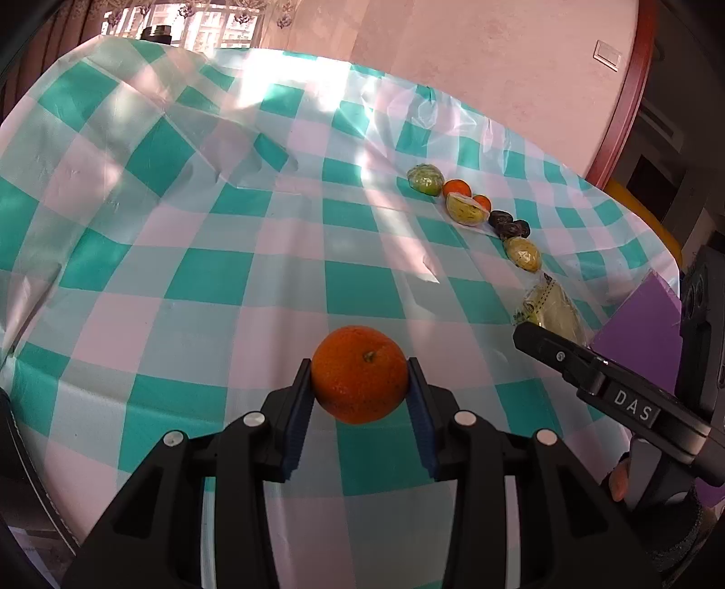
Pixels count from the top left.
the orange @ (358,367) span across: 1.5 inches
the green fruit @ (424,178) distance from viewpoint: 15.1 inches
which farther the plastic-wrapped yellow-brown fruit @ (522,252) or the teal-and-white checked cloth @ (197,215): The plastic-wrapped yellow-brown fruit
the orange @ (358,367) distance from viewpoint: 3.9 inches
